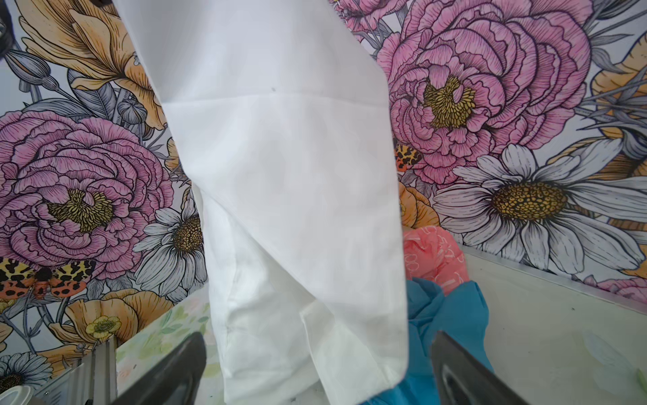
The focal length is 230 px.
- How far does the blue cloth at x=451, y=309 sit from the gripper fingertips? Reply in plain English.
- Distance from the claw tips to the blue cloth at x=451, y=309 is estimated at 33.9 centimeters.
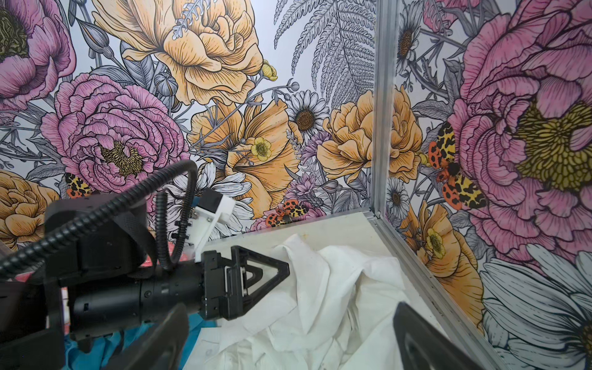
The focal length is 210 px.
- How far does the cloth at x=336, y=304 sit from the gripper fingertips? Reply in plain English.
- Distance from the claw tips to the cloth at x=336, y=304 is estimated at 26.7 centimeters.
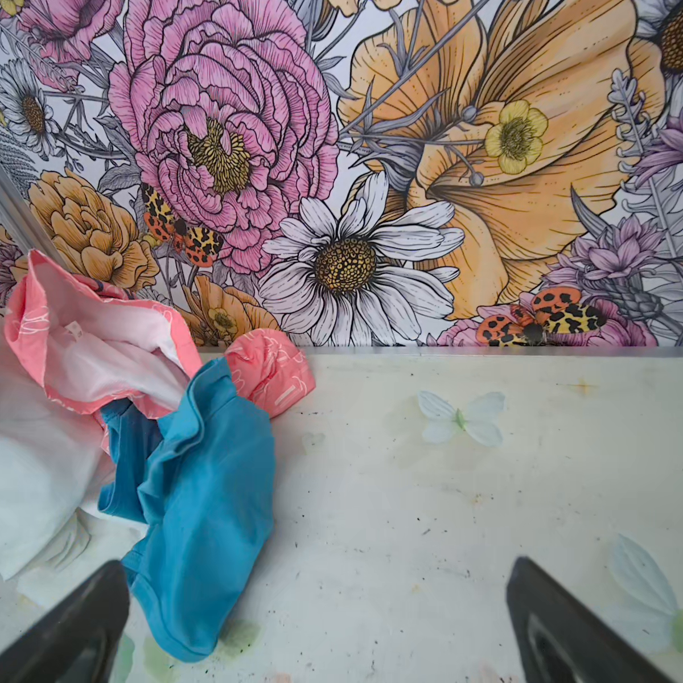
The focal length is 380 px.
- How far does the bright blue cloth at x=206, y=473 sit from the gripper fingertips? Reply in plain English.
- Distance from the claw tips to the bright blue cloth at x=206, y=473 is estimated at 26.8 centimeters.
